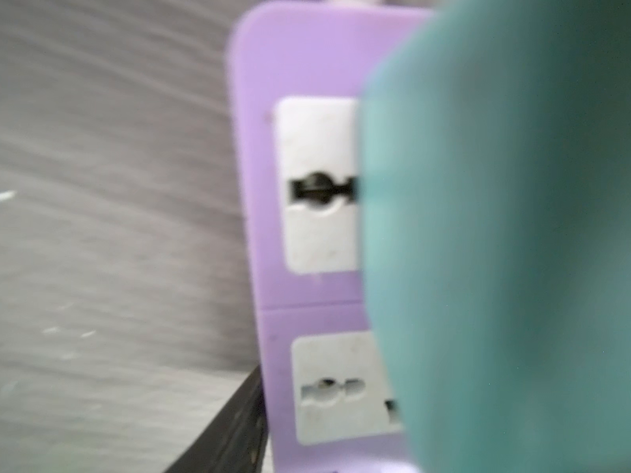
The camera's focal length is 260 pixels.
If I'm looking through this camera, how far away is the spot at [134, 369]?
10.0 cm.

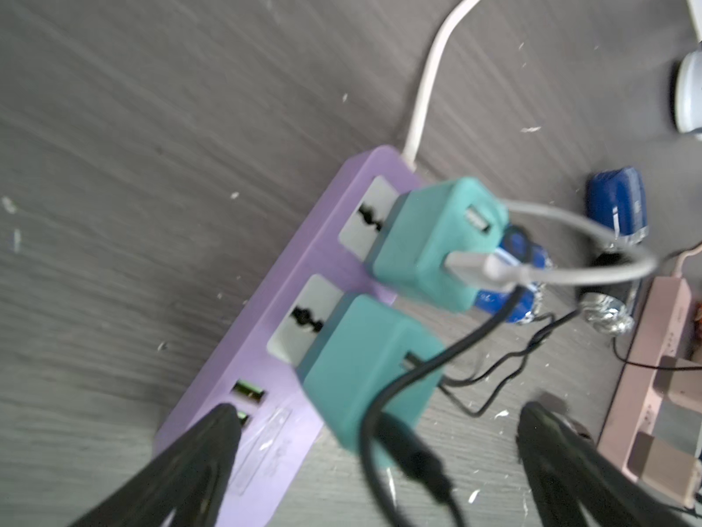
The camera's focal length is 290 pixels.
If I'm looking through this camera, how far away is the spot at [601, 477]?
6.0 cm.

